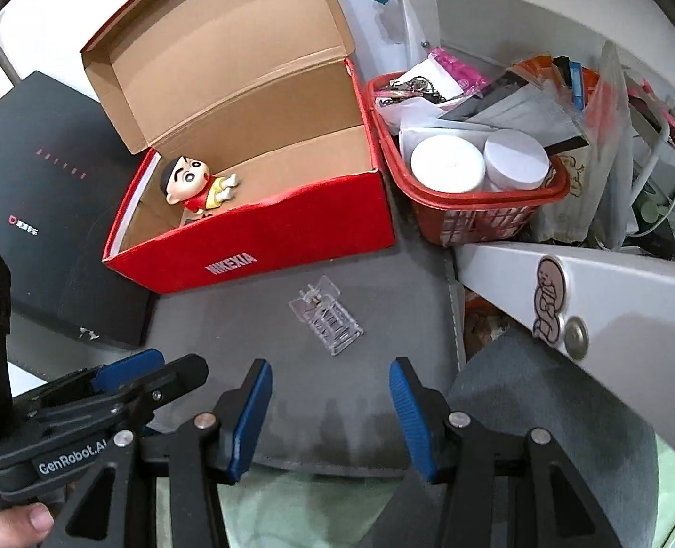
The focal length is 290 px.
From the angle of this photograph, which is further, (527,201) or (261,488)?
(261,488)

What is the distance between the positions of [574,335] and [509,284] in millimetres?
69

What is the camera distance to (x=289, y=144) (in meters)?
0.388

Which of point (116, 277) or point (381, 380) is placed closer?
point (381, 380)

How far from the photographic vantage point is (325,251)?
27.0 cm

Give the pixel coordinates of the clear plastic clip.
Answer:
(326, 320)

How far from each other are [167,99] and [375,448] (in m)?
0.471

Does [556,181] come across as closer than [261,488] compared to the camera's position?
Yes

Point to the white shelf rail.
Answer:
(611, 280)

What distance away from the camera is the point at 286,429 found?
210 millimetres

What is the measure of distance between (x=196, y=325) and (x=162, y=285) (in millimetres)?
75

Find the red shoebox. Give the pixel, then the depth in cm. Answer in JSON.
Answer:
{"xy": [282, 247], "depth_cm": 25.9}

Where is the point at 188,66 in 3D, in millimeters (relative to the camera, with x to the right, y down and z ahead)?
(-191, -274, 266)

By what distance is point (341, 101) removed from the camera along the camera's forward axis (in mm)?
326

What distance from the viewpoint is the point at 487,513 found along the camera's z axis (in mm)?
39

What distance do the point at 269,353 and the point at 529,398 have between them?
8.32 inches

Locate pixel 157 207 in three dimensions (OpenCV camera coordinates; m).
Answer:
(-0.259, -0.101, 0.353)

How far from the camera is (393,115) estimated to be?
0.185 m

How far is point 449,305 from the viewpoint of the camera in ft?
0.772

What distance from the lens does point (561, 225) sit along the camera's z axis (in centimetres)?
32.1
